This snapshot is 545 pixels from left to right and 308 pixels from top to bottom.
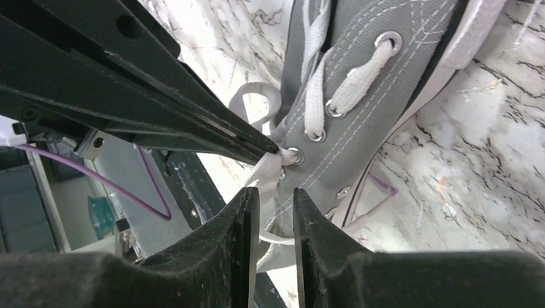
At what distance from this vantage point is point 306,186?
16.5 cm

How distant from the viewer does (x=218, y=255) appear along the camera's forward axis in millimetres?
76

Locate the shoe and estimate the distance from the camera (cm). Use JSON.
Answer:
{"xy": [390, 79], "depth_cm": 12.6}

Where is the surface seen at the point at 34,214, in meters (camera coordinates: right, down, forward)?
(-1.311, 0.336, 1.892)

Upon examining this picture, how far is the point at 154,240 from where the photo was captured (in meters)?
0.679

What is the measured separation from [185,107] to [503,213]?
5.78 inches

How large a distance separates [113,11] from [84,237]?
2256mm

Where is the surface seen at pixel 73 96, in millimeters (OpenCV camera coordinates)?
(-70, -20, 119)

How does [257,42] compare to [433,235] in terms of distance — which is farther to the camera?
[257,42]

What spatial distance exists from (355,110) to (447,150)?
0.057 meters

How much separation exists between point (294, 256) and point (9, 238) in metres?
2.139

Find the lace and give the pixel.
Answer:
(267, 167)

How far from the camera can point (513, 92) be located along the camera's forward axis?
129mm

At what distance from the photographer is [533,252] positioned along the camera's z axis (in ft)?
0.458

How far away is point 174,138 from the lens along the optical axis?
175 millimetres

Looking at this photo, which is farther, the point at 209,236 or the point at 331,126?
the point at 331,126

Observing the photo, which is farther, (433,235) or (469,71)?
(433,235)

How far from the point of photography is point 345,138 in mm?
143

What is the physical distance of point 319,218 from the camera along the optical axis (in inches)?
4.05
